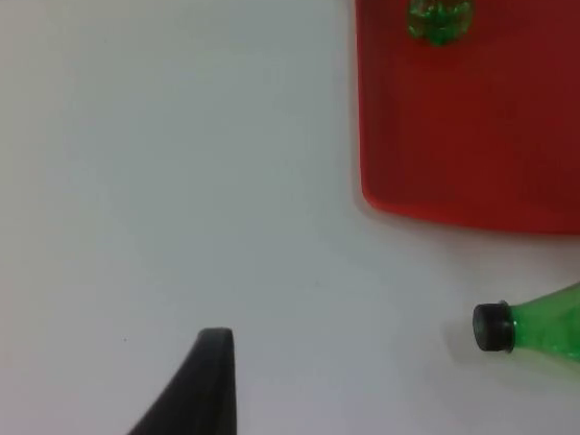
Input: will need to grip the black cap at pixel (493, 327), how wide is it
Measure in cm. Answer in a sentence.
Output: The black cap at pixel (493, 327) measures 2.4 cm across.
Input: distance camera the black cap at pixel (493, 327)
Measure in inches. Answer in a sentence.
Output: The estimated depth of the black cap at pixel (493, 327) from the camera is 15.6 in.
